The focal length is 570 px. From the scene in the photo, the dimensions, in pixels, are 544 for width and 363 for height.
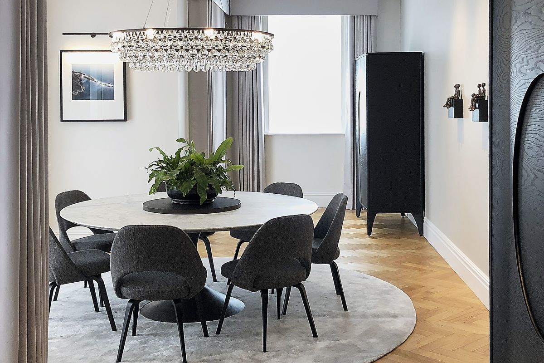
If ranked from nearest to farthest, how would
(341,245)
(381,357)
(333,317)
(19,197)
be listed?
(19,197)
(381,357)
(333,317)
(341,245)

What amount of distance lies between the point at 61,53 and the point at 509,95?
465 cm

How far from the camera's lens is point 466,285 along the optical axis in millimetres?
4043

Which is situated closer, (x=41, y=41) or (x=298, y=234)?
(x=41, y=41)

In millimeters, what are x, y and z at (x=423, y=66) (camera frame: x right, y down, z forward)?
(1524, -1155, 5730)

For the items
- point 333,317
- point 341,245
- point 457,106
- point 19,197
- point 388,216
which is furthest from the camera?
point 388,216

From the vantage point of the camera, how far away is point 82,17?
5.38 meters

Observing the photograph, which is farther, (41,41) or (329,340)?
(329,340)

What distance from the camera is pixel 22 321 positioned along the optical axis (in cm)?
133

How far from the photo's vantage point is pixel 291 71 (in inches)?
297

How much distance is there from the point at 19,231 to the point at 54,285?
1943mm

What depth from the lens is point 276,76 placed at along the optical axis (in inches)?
296

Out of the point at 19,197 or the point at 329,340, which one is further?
the point at 329,340

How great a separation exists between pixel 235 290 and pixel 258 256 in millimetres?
1255

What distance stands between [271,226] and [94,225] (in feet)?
3.06

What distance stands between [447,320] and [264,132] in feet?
14.9

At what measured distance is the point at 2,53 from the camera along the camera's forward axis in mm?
1259

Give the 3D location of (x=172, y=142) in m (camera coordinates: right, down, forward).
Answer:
(-0.97, -0.38, 5.54)

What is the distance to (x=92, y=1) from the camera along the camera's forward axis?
538cm

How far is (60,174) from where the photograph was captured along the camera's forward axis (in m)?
5.55

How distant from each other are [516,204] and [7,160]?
4.46 feet

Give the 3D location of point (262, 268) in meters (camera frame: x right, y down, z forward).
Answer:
(-0.05, 0.43, 2.83)

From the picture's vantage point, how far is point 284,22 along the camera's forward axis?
7480 millimetres
